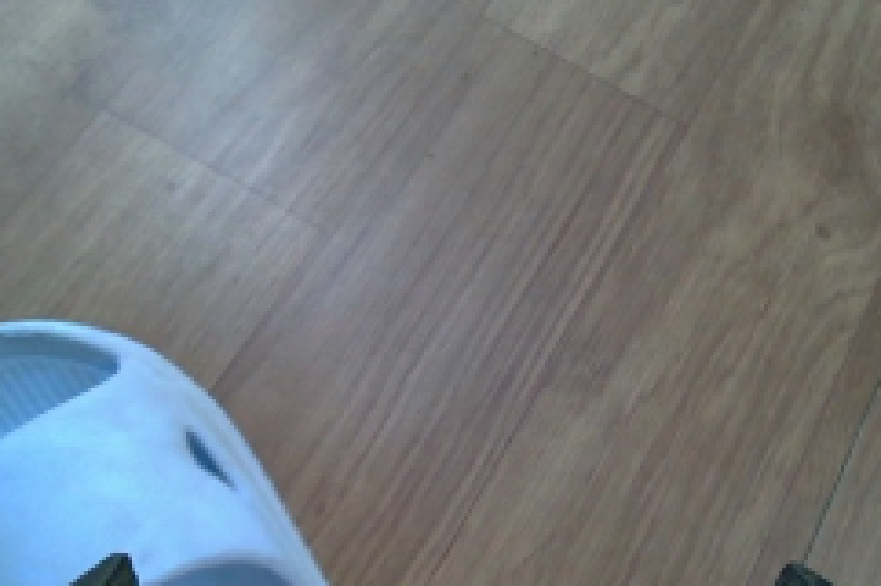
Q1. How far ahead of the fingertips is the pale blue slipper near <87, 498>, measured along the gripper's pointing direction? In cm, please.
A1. 10.2 cm

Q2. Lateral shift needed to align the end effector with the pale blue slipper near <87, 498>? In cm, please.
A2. 9.6 cm to the left

